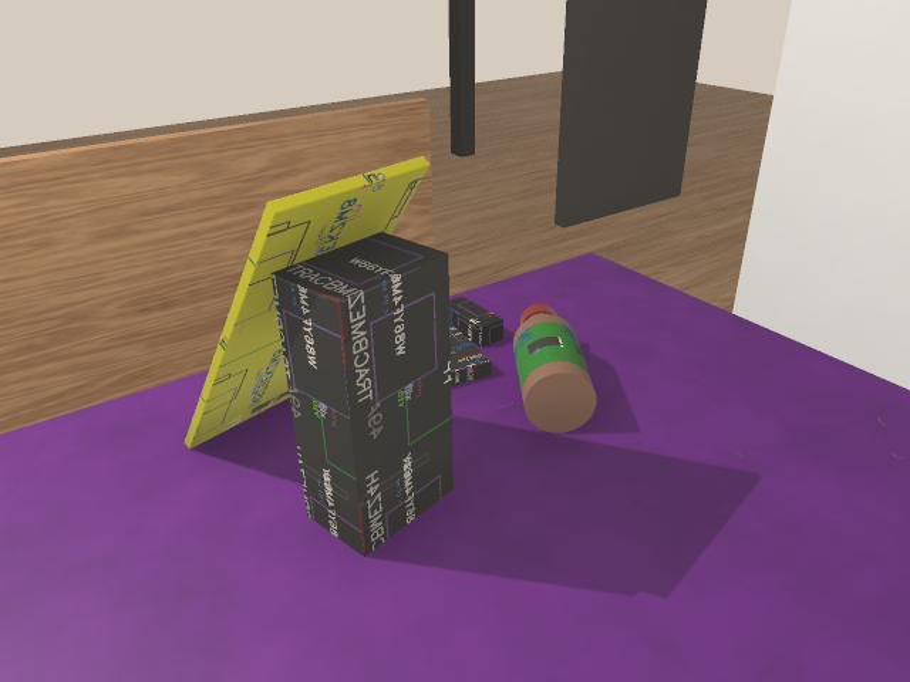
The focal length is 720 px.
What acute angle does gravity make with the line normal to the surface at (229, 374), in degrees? 54
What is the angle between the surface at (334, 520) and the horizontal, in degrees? 90
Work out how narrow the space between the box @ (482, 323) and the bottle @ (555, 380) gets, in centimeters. 2
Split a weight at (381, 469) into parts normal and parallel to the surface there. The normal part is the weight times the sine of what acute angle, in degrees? 0
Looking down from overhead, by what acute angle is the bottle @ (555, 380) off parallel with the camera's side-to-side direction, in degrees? 89
